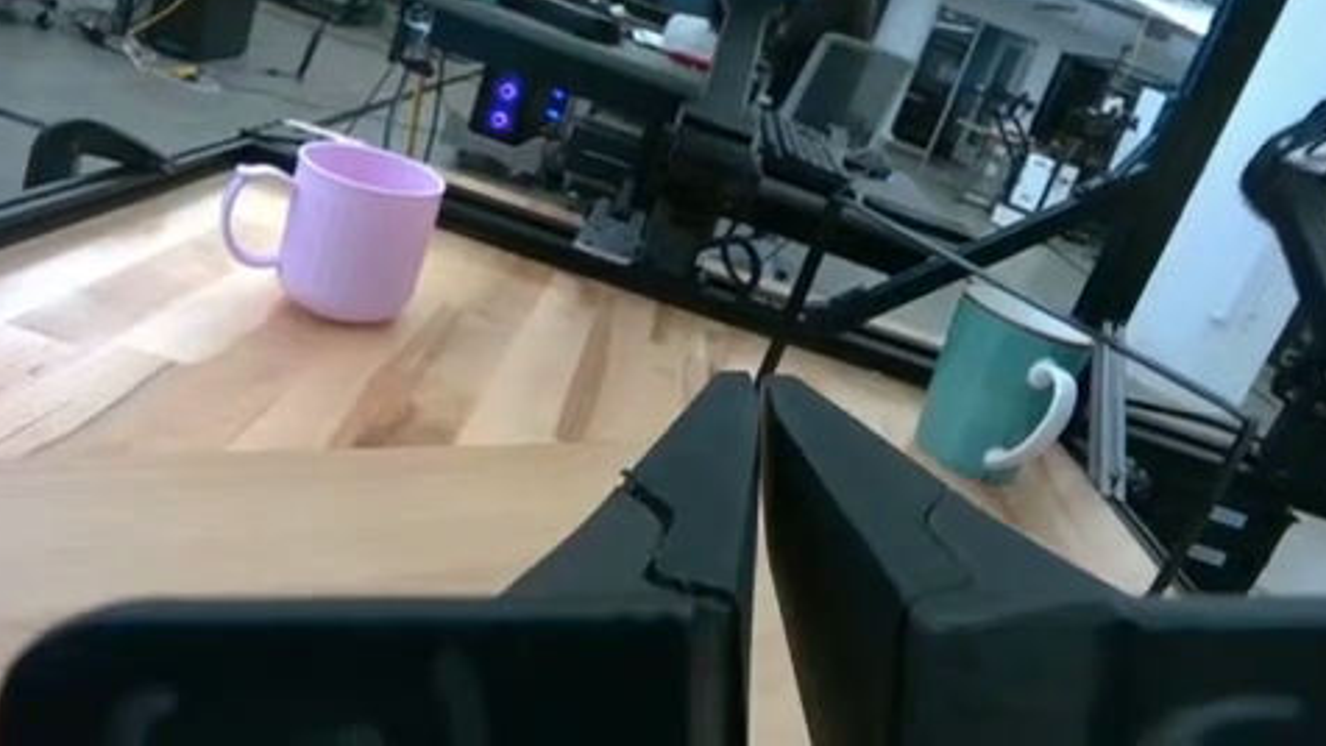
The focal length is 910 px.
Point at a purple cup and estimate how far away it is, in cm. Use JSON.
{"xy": [349, 226], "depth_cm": 52.8}
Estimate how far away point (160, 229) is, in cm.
58.7
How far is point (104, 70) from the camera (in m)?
3.755
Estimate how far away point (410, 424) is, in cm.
47.8
